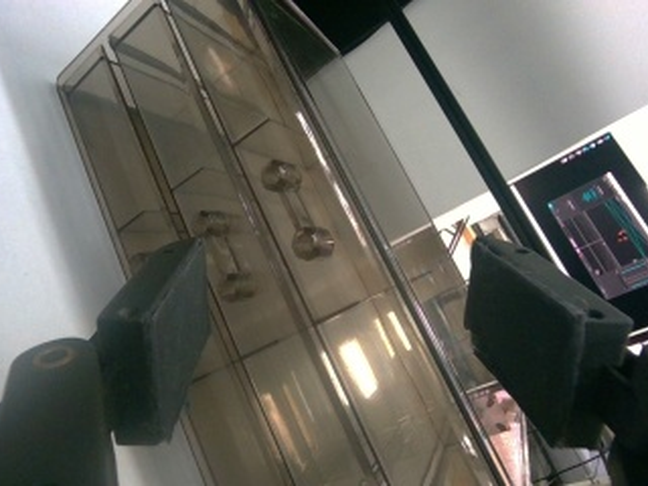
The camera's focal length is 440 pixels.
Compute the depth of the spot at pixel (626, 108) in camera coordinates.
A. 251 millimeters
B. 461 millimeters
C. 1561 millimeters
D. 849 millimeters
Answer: C
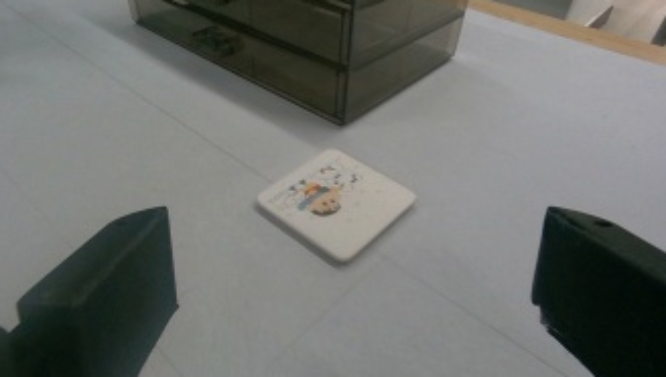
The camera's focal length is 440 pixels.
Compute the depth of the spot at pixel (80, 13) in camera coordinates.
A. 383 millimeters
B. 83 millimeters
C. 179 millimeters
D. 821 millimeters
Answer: A
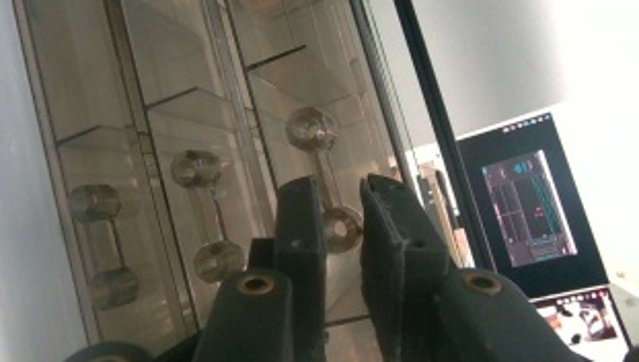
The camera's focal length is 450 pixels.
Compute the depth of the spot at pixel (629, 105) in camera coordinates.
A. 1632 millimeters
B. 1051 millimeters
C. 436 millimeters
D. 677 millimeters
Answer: A
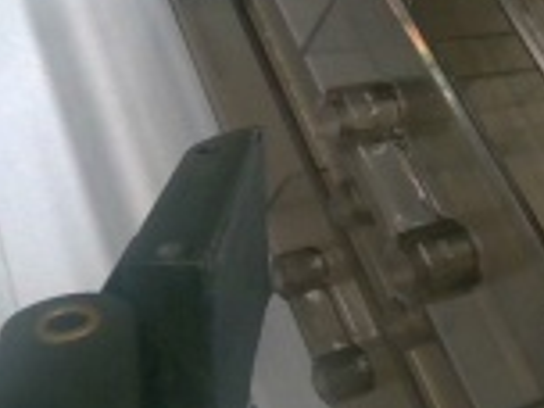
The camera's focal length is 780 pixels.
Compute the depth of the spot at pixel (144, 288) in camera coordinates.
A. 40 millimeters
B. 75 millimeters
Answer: B
